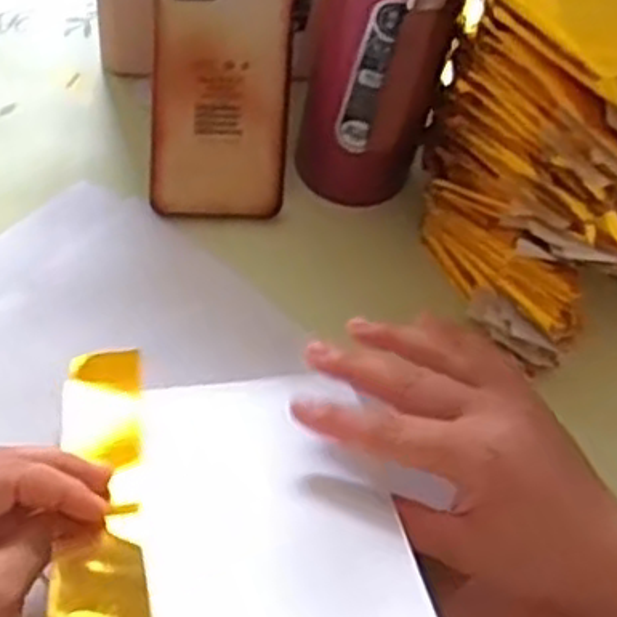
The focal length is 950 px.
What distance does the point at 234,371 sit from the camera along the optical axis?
0.493 metres

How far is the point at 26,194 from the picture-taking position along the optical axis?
1.801 feet

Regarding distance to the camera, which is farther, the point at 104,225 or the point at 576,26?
the point at 104,225

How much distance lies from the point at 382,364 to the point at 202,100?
0.196 metres

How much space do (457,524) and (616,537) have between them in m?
0.062

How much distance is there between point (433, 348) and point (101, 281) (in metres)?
0.189

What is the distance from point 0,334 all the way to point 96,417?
9.2 centimetres

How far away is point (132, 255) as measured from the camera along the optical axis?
0.527 metres

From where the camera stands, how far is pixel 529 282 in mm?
498

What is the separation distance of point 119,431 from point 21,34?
0.318m

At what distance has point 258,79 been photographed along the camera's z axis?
21.22 inches

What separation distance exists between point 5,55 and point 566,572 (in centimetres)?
45.2

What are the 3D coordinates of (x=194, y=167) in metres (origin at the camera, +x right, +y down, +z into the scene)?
(-0.066, -0.079, 0.540)

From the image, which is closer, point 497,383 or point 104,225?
point 497,383

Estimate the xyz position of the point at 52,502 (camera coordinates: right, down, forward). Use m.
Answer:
(-0.104, 0.079, 0.372)

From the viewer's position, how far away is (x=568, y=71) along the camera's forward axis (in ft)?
1.405

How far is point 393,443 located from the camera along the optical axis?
40.8 cm

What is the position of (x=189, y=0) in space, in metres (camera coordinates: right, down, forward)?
(-0.066, -0.166, 0.527)

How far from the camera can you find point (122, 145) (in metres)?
0.568

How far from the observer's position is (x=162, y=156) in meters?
0.541
